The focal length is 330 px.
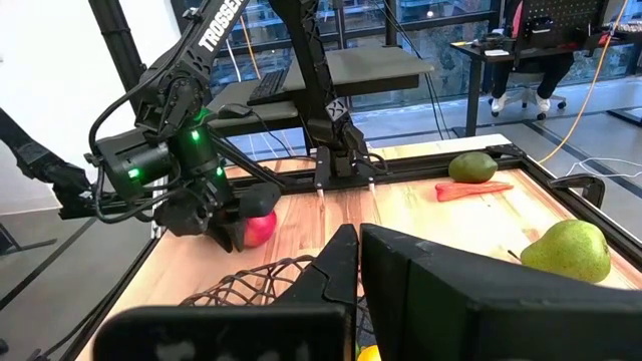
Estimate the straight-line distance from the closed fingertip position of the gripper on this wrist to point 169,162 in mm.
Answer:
327

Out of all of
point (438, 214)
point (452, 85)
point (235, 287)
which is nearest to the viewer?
point (235, 287)

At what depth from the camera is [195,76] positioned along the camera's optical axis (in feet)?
1.211

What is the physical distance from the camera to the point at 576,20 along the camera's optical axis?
1877mm

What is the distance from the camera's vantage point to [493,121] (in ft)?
10.025

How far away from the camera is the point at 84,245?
2.120 m

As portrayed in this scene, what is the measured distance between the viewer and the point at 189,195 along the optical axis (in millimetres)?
390

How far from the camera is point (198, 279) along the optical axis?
0.493 meters

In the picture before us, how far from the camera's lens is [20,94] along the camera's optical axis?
2.303m

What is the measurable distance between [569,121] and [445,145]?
2.821m

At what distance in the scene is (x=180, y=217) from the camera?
388mm

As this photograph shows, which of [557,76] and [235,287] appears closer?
[235,287]

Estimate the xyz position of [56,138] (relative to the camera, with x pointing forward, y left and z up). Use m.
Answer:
(2.536, 2.138, 0.329)

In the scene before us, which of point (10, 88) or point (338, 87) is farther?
point (10, 88)

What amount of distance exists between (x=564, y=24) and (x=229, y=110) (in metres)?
2.026

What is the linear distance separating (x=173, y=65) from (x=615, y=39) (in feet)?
8.690

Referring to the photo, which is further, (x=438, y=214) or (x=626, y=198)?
(x=626, y=198)

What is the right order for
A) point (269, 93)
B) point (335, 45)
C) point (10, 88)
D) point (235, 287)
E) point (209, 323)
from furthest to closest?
1. point (335, 45)
2. point (10, 88)
3. point (269, 93)
4. point (235, 287)
5. point (209, 323)

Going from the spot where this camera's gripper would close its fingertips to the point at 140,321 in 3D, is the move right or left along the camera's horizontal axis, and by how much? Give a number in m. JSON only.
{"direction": "left", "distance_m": 0.031}

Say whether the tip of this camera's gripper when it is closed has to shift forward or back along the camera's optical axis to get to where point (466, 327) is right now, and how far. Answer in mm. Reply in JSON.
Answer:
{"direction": "back", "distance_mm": 71}

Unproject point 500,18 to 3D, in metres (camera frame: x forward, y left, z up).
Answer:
(3.247, -1.746, 1.636)

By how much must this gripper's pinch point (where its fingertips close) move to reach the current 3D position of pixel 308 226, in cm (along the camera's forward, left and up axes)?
(47.0, 4.4, -6.3)

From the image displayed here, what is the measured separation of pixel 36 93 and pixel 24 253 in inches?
45.96

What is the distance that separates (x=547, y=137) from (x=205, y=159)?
2.983 metres

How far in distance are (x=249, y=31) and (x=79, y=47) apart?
1441 millimetres

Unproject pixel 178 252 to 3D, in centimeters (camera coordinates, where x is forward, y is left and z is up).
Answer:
(55.8, 25.7, -12.4)

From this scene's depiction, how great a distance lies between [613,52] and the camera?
10.603ft
